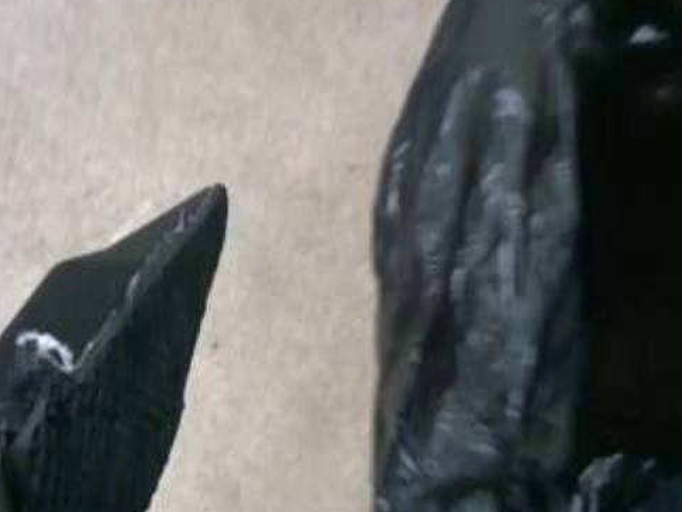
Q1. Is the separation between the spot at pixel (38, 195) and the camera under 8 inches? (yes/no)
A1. No.

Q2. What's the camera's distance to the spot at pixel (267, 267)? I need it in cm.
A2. 41.1

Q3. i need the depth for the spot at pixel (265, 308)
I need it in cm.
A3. 40.3

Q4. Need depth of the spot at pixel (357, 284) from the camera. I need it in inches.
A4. 15.9

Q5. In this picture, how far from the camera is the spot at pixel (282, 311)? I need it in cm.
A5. 40.1

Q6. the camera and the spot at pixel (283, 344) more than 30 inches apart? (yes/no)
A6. No.

